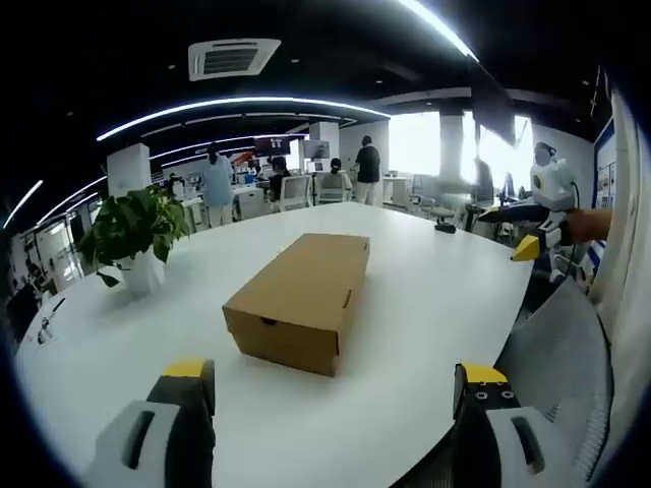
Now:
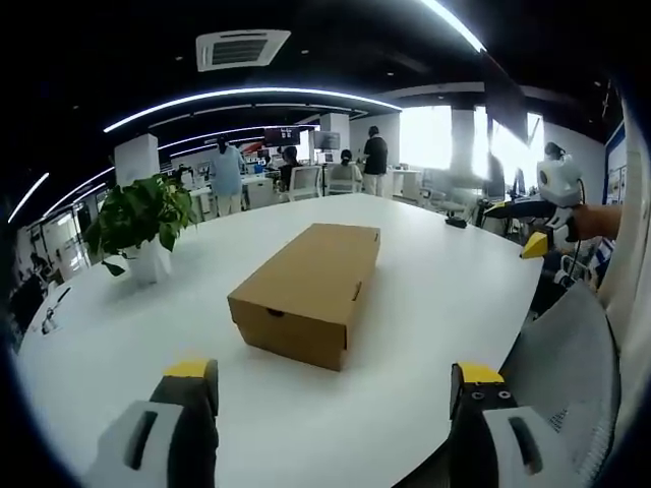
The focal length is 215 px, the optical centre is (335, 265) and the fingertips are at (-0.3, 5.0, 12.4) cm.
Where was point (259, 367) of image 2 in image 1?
[254, 374]
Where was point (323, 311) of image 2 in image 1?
[315, 318]
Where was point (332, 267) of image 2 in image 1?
[322, 276]
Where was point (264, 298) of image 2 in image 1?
[258, 307]
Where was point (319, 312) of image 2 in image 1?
[311, 320]
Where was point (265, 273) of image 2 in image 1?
[258, 283]
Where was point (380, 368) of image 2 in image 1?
[373, 373]
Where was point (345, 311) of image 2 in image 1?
[336, 318]
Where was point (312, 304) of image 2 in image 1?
[304, 312]
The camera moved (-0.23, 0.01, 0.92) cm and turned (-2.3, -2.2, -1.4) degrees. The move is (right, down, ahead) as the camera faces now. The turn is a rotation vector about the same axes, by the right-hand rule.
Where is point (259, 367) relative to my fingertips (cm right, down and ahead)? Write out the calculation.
In image 1: (254, 374)
Lens distortion: too large to triangulate
Estimated depth: about 25.4 cm
Right of the camera: about -10.3 cm
Down from the camera: about 13.8 cm
Offset = (right, down, depth) - fingertips = (-10.3, 13.8, 25.4) - (-0.3, 5.0, 12.4) = (-10.0, 8.8, 13.0) cm
Between the fingers? no
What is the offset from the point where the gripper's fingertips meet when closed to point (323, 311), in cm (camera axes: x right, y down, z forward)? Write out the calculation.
In image 1: (315, 318)
Lens distortion: small
Without the rotation = (315, 318) rotated by (2.3, 2.2, 1.4) degrees = (322, 308)
Disparity in y = 308 - 311 = -3 px, too small to triangulate
Estimated depth: about 22.4 cm
Right of the camera = (x - centre x) * depth / focal length = (323 - 335) * 22.4 / 215 = -1.3 cm
Down from the camera = (y - centre y) * depth / focal length = (311 - 265) * 22.4 / 215 = 4.8 cm
Offset = (right, down, depth) - fingertips = (-1.3, 4.8, 22.4) - (-0.3, 5.0, 12.4) = (-1.0, -0.2, 10.0) cm
Between the fingers? no
